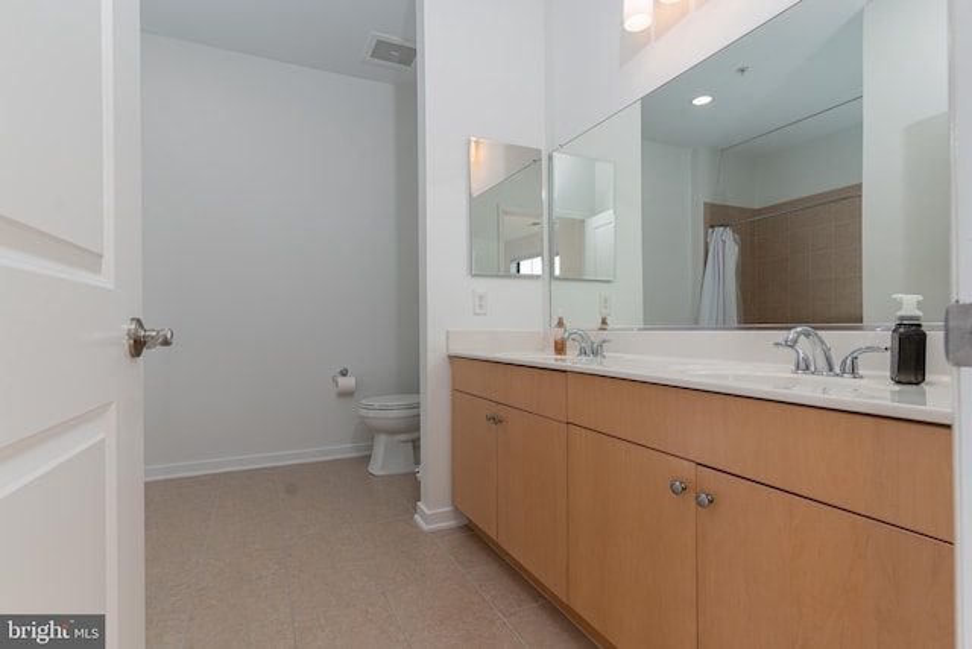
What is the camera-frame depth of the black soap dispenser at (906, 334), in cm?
95.3
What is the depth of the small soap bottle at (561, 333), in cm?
209.8
